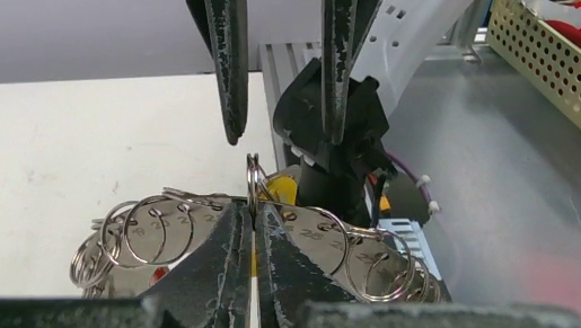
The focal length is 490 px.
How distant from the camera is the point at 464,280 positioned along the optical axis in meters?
0.439

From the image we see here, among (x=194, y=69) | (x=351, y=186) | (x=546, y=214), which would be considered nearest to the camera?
(x=351, y=186)

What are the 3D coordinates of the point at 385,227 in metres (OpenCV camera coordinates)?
(0.089, 0.060, 0.473)

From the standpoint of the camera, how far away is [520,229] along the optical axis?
0.485 meters

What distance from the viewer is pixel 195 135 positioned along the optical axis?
0.553m

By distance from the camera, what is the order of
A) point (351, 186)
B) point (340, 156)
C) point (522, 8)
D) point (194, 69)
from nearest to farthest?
point (340, 156), point (351, 186), point (522, 8), point (194, 69)

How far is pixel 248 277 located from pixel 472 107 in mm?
587

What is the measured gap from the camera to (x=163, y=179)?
0.501m

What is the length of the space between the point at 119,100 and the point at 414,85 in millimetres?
383

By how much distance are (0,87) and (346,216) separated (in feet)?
1.545

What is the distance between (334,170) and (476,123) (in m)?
0.291

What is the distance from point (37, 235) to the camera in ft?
1.446

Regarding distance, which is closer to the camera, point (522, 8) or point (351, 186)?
point (351, 186)

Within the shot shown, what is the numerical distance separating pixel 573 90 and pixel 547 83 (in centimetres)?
4.0

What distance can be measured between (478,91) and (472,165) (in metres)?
0.148

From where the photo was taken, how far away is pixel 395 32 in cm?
39.0

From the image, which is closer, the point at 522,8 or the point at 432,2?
the point at 432,2

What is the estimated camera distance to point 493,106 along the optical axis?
0.631 meters

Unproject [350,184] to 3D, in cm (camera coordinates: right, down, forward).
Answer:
(4.9, 1.7, 41.2)

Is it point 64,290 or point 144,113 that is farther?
point 144,113

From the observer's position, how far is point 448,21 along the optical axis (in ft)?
1.330

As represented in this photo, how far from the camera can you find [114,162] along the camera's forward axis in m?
0.513

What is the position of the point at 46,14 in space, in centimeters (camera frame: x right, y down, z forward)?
(-32.2, -19.8, 62.0)
